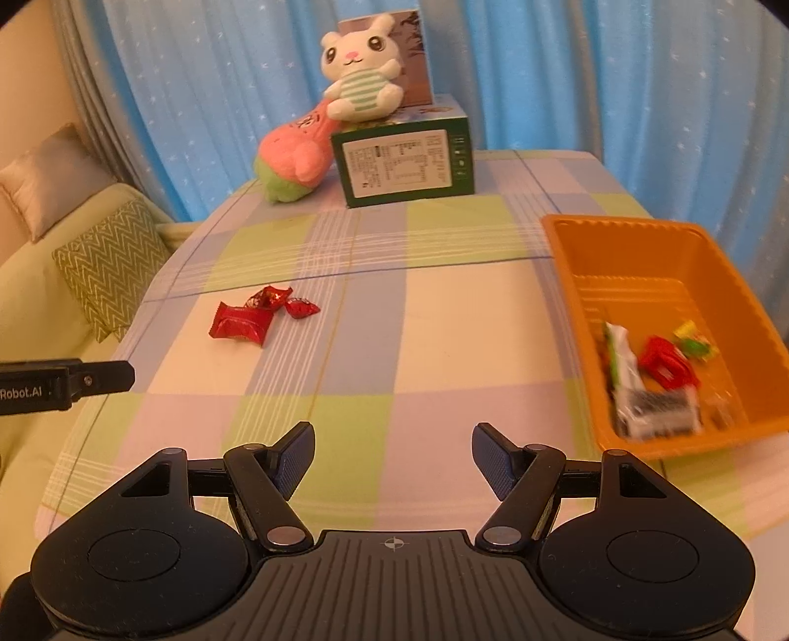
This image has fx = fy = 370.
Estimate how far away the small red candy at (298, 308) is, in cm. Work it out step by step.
Real size ~ 3.9 cm
Endpoints: (285, 308), (319, 308)
Size in pixels = 319 - 285 = 34 px
Distance from the camera = focal length * real size / size in pixels = 370 * 3.9 / 34 = 42.4 cm
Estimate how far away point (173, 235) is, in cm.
118.8
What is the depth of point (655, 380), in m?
0.27
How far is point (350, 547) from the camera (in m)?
0.05
